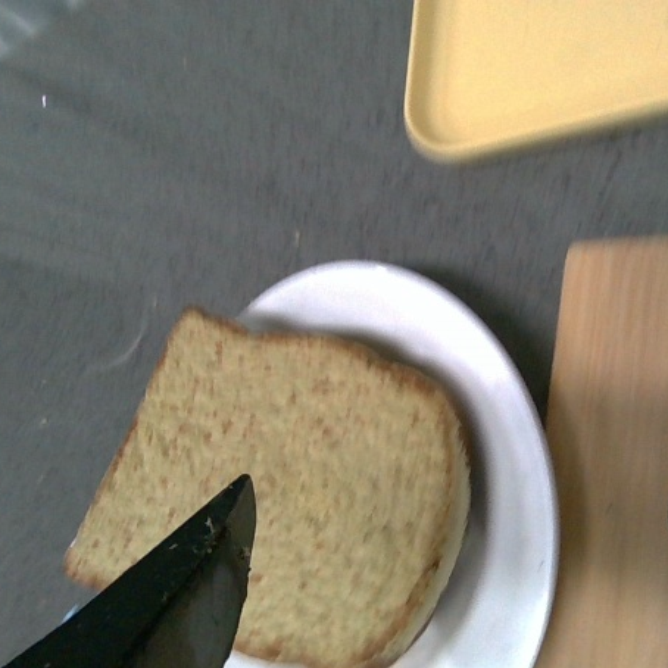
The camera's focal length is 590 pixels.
**Give the straight-line distance between the plate at (x=475, y=654) and the tool tip.
a) 107 mm
b) 49 mm
c) 512 mm
d) 234 mm**
a)

